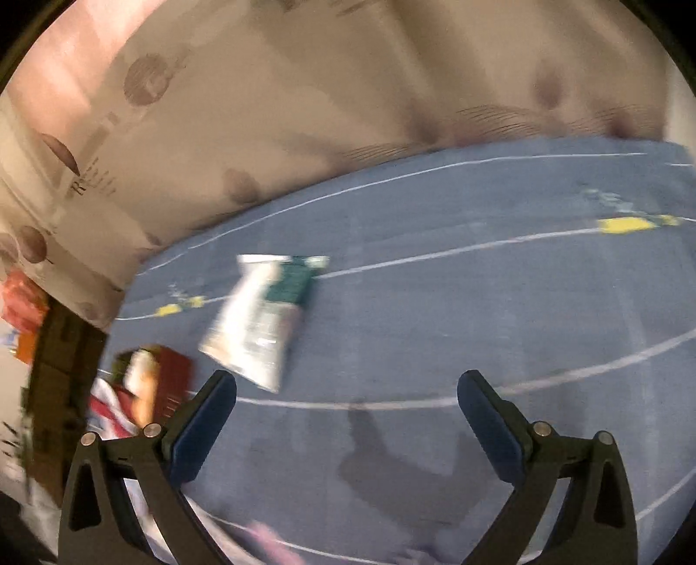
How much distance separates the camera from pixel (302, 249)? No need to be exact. 29 centimeters.
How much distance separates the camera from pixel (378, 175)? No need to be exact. 31 centimeters.
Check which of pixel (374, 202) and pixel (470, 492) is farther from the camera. Pixel (374, 202).
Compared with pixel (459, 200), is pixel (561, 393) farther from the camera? Nope.
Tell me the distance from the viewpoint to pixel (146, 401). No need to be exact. 22 centimeters.
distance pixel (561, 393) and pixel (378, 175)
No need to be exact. 30 centimeters.
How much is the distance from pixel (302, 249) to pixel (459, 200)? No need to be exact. 17 centimeters.
